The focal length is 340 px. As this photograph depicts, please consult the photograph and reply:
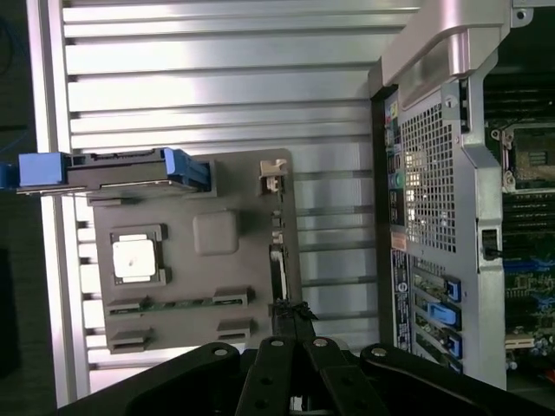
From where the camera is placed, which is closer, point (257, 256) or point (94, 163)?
point (94, 163)

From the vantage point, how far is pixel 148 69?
372 millimetres

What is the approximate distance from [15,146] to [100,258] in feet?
4.034

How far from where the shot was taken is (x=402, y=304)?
0.368m

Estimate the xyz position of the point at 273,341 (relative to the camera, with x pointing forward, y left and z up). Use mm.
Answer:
(111, 1, -42)

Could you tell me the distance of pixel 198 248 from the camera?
233mm

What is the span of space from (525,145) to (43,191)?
450 millimetres

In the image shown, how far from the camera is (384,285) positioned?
36.9 cm

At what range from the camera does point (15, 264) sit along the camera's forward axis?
1.298 meters

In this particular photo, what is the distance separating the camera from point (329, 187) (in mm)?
381

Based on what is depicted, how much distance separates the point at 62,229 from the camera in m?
0.376

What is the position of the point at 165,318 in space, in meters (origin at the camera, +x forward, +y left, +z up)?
(0.369, 0.121, -0.116)

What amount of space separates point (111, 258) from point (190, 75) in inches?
8.53

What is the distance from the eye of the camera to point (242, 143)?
377mm

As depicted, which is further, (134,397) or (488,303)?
(488,303)

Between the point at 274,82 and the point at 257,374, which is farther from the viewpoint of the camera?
the point at 274,82

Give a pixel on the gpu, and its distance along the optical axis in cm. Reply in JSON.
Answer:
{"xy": [277, 265], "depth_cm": 29.9}

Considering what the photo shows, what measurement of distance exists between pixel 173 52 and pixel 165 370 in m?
0.366
